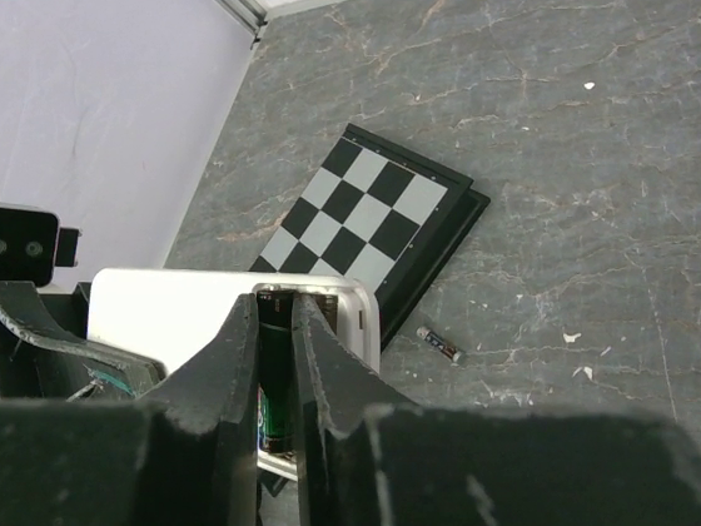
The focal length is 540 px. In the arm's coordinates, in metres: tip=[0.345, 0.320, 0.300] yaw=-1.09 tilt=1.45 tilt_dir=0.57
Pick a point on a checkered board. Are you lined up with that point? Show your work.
Checkered board: pixel (387, 209)
Where the gripper would land if it went straight down: (568, 446)
Offset right in the image ~ -0.086 m
Offset up in the image ~ 0.197 m
Image right, in the arm's axes = (cos(yaw), sin(yaw)) = (cos(-1.09), sin(-1.09)) = (0.462, -0.887)
Image up, in the arm's axes = (-sin(yaw), cos(yaw)) = (0.887, 0.462)
Move = offset right * image right + offset up * image up = -0.086 * (0.462, -0.887) + 0.197 * (0.887, 0.462) = (0.135, 0.167) m
New position = tip + move = (0.345, 0.320) + (0.135, 0.167) = (0.480, 0.487) m
Distance to move = sqrt(0.135**2 + 0.167**2) = 0.215 m
Lined up (within 0.02 m)? 0.215 >= 0.02, so no
